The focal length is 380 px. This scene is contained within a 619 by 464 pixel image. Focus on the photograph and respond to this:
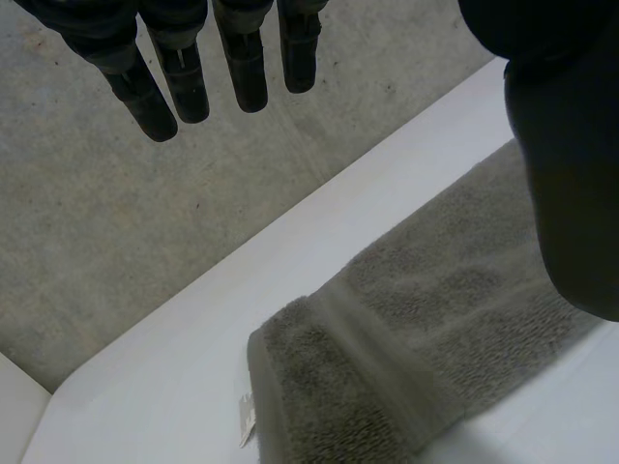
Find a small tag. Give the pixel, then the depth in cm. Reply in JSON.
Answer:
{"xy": [247, 417], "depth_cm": 28.2}

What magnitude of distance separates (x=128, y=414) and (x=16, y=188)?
37.2 centimetres

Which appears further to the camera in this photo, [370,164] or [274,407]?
[370,164]

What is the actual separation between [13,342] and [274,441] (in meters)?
0.53

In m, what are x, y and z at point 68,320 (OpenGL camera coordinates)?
(-0.380, -0.134, -0.590)

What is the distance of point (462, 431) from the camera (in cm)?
18.5

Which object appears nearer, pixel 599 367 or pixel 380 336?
pixel 599 367

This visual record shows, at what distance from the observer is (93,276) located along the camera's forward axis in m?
0.59

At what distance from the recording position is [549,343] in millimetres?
199

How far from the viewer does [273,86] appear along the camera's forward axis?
0.65 m

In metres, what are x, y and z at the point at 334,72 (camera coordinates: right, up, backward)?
(0.043, 0.295, -0.682)

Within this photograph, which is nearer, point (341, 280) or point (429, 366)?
point (429, 366)

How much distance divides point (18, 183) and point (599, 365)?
26.41 inches

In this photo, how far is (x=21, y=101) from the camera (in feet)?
1.71

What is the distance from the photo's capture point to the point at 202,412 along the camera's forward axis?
0.32 m

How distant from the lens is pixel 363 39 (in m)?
0.69

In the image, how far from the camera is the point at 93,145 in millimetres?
561

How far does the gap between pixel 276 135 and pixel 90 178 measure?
0.985 feet
